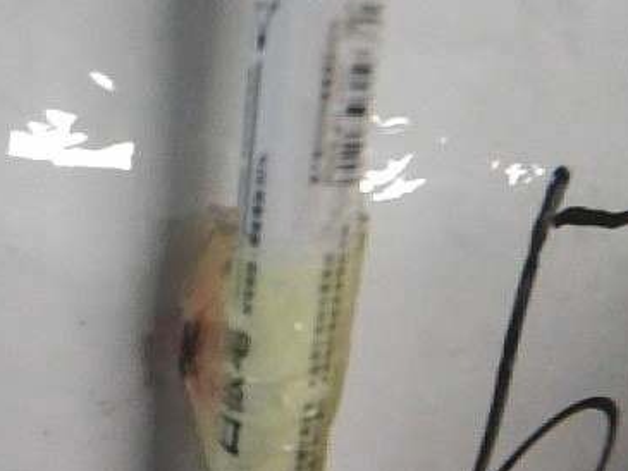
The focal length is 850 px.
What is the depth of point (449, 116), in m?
0.14
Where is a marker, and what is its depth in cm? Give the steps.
Location: (269, 310)
Endpoints: (184, 310), (347, 334)
Span in the image = sqrt((347 - 184)^2 + (334 - 310)^2) = 165 px
Physical span ≈ 2.3 cm
Depth = focal length * physical span / span in the image = 850 * 2.3 / 165 = 11.8 cm
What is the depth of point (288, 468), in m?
0.12
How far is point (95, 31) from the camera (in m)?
0.11
